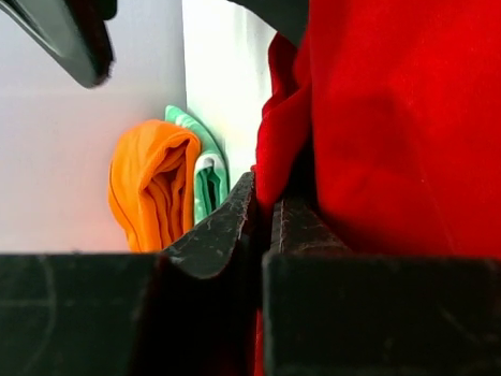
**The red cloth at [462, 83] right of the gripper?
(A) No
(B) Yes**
B

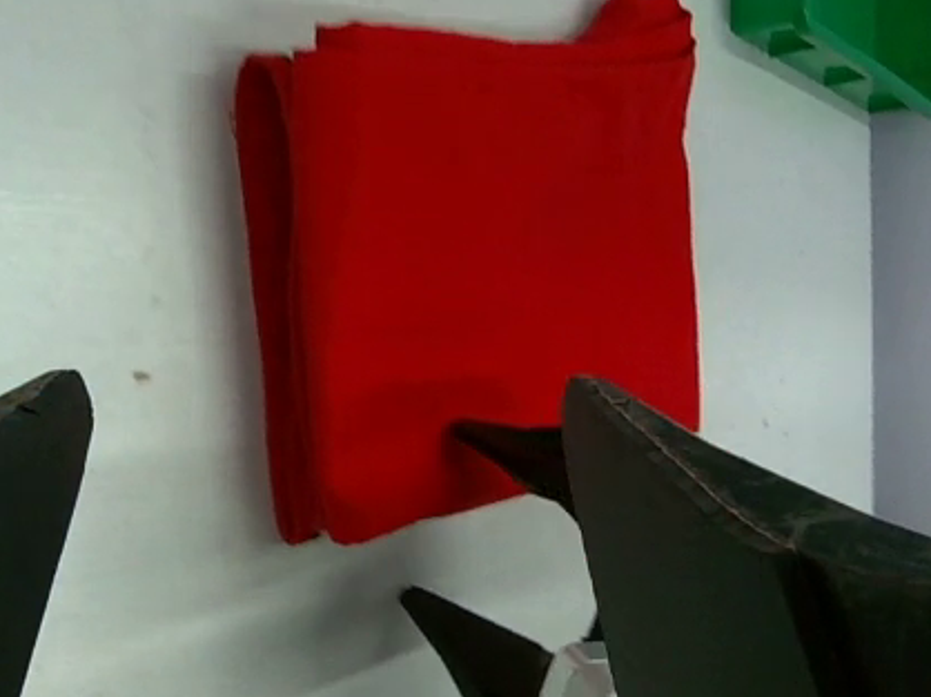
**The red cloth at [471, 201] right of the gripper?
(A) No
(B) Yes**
B

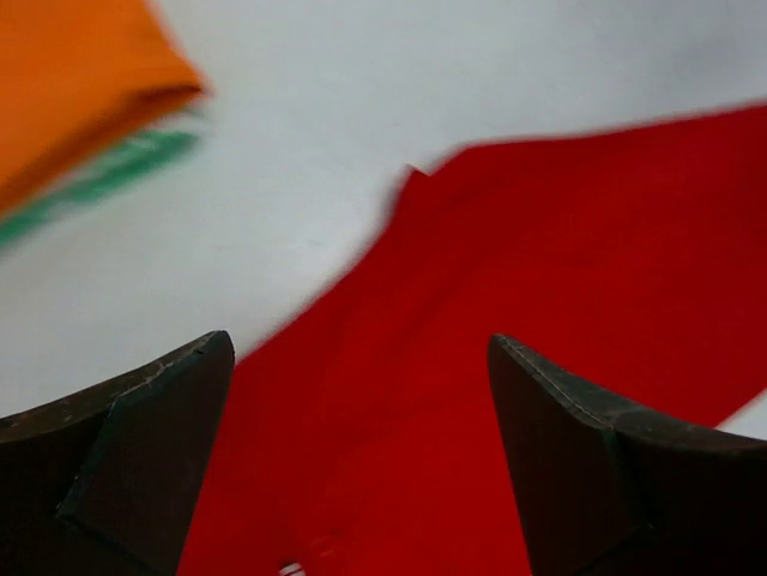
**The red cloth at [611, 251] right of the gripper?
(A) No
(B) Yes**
B

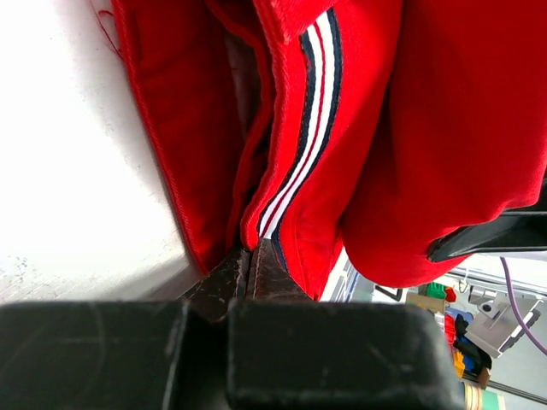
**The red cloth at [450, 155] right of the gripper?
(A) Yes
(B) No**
A

